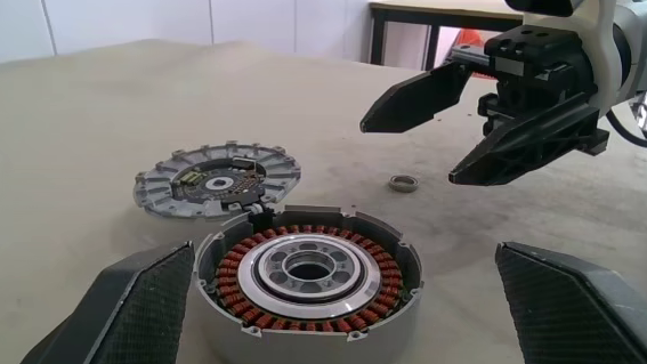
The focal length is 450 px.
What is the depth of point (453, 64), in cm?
26.2
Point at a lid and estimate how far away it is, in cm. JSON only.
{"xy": [220, 182], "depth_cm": 27.2}
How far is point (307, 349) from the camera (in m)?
0.155
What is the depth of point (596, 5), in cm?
21.5
